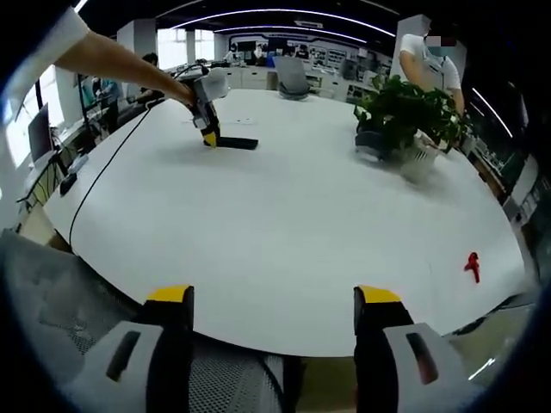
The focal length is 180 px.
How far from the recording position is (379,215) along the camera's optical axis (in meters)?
0.322

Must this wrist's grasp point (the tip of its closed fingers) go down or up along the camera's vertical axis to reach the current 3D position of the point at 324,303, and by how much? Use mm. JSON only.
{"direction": "down", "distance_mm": 73}

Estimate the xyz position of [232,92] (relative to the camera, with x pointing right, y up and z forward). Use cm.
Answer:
(-25.0, 69.2, 92.7)

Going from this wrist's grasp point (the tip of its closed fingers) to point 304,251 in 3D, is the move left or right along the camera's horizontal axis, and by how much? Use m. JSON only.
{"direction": "right", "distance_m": 0.034}

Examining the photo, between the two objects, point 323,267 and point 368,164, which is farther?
point 368,164

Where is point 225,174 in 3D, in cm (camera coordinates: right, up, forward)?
(-10.3, 6.9, 37.6)

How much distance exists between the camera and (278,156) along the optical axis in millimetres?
433

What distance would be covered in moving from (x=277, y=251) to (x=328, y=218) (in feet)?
0.369

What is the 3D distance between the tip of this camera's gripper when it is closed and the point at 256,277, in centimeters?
11.7

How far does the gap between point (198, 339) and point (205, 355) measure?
0.92 inches

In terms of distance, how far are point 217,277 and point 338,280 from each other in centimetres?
17.0

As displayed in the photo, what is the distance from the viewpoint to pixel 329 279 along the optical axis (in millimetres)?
235

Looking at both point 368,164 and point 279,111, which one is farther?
point 279,111

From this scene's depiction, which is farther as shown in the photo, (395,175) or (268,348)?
(395,175)

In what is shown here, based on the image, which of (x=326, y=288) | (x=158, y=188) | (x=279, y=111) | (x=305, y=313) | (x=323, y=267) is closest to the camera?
(x=305, y=313)

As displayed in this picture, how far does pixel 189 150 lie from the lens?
1.448ft

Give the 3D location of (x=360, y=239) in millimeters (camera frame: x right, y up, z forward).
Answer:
(147, -57, 283)

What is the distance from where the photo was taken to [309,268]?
0.808 feet

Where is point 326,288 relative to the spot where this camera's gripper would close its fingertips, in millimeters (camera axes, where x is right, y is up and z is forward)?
(61, -58, 97)

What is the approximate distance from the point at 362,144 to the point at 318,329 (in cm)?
45.5

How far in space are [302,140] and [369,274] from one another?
399mm

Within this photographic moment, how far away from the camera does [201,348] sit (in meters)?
0.158

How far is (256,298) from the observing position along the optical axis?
0.213 m

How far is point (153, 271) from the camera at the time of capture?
0.218m

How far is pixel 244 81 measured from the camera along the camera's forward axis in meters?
2.193

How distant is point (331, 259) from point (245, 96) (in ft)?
3.016

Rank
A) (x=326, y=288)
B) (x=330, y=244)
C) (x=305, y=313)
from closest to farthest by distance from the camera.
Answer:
(x=305, y=313)
(x=326, y=288)
(x=330, y=244)
